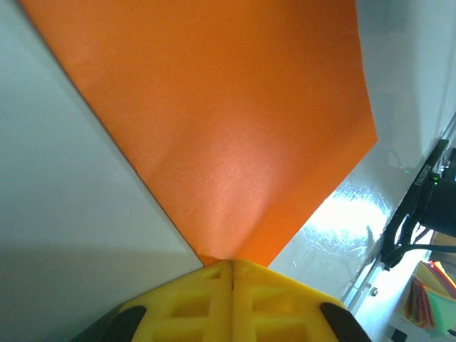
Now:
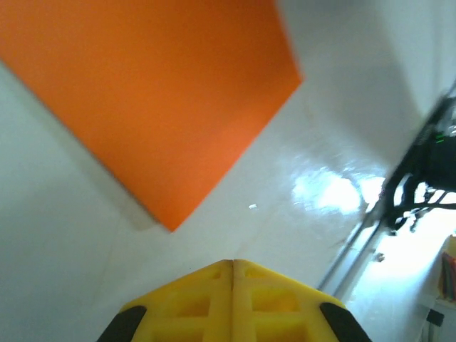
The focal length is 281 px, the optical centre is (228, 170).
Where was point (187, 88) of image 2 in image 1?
[271, 156]
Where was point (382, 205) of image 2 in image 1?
[380, 243]
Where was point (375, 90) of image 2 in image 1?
[399, 139]
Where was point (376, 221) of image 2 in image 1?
[374, 258]
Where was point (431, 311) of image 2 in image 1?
[396, 330]
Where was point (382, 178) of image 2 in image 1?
[386, 218]
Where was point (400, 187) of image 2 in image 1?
[400, 226]
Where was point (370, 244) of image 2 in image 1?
[367, 278]
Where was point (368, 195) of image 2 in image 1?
[375, 235]
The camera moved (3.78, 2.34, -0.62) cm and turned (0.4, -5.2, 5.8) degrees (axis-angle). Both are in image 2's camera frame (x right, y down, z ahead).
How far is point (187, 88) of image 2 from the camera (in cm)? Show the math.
Match in image 1: (271, 156)
Lens distortion: small
With the camera's turn undone = (271, 156) rotated by (-0.4, 5.2, -5.8) degrees = (296, 152)
Parallax in x = 296 - 187 = 109 px
Pixels from centre = 296 - 228 = 68 px
Depth = (focal length * move right - pixels from centre * move ahead) / parallax = (281 * 3.78 - 68 * (-0.62)) / 109 = (1062.18 - (-42.16)) / 109 = 1104.34 / 109 = 10.1 cm
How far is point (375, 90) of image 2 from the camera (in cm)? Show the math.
Match in image 1: (399, 139)
Lens distortion: small
With the camera's turn undone = (399, 139) rotated by (-0.4, 5.2, -5.8) degrees = (432, 120)
Parallax in x = 432 - 375 = 57 px
Pixels from centre = 432 - 228 = 204 px
Depth = (focal length * move right - pixels from centre * move ahead) / parallax = (281 * 3.78 - 204 * (-0.62)) / 57 = (1062.18 - (-126.48)) / 57 = 1188.66 / 57 = 20.9 cm
